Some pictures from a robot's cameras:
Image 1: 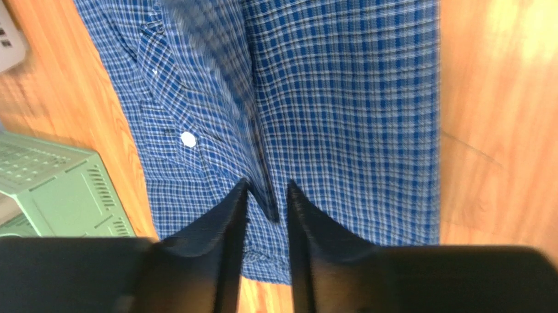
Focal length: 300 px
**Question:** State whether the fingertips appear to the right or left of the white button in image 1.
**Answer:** right

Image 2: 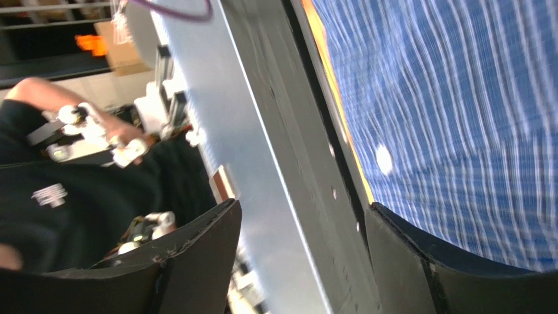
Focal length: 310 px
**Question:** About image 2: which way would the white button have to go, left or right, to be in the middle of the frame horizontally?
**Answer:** left

